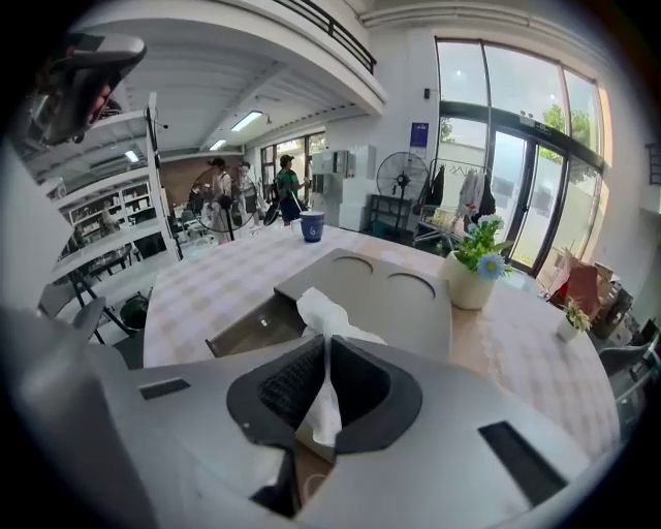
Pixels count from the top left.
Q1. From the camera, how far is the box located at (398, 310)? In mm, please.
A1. 192mm.

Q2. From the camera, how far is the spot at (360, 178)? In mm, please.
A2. 2737mm.

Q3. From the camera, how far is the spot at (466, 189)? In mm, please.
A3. 1865mm.

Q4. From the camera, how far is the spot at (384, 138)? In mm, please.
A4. 2407mm.

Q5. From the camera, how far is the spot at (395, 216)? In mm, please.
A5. 2764mm.

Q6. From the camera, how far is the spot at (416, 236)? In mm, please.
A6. 2594mm.

